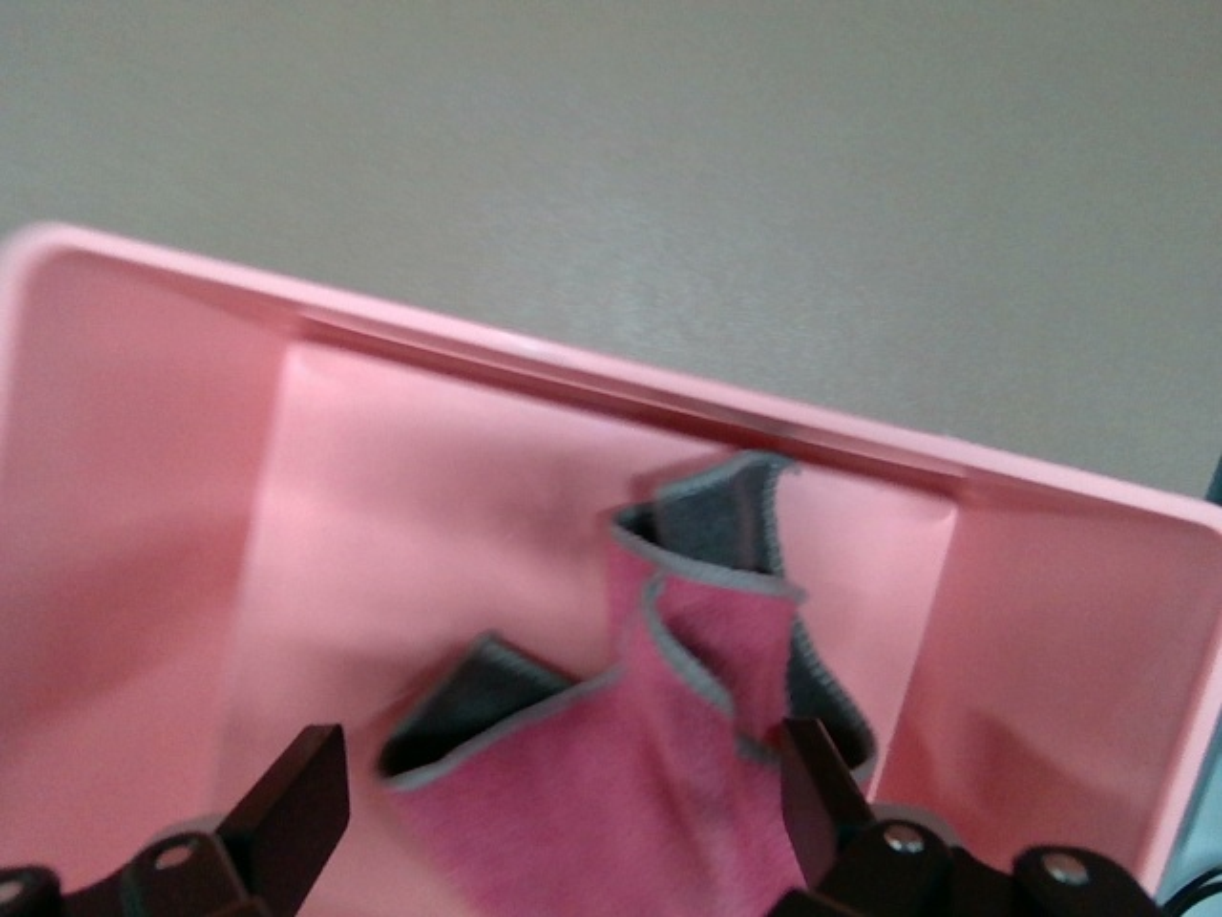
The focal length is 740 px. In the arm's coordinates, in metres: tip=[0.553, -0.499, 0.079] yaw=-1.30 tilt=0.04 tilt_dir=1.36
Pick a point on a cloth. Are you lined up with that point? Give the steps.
Cloth: at (617, 793)
Going straight down, the gripper lands at: (587, 624)
Gap right in the picture ≈ 0.010 m
Gap up in the picture ≈ -0.043 m
Picture right, in the arm's axes = (cos(yaw), sin(yaw)) = (cos(-1.30), sin(-1.30)) = (0.267, -0.964)
Picture up, in the arm's axes = (-sin(yaw), cos(yaw)) = (0.964, 0.267)
Move = gap right · picture right + gap up · picture up = 0.010 · (0.267, -0.964) + (-0.043) · (0.964, 0.267) = (-0.039, -0.021) m
New position = tip + move = (0.553, -0.499) + (-0.039, -0.021) = (0.514, -0.520) m
Distance to move = √((-0.039)² + (-0.021)²) = 0.044 m
Lined up (within 0.02 m)? 0.044 ≥ 0.02, so no
